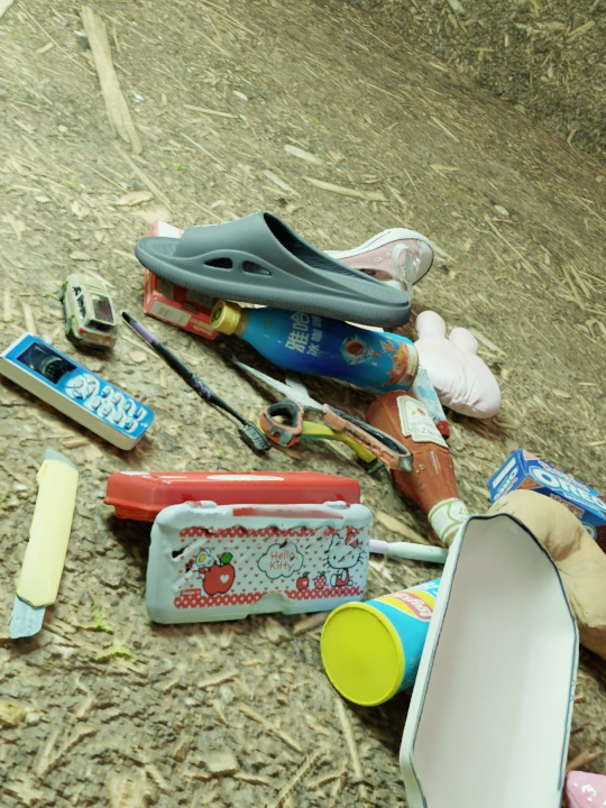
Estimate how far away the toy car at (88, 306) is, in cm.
89.5
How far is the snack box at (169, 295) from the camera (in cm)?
103.3
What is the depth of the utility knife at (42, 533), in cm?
67.7
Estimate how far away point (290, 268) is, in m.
0.935
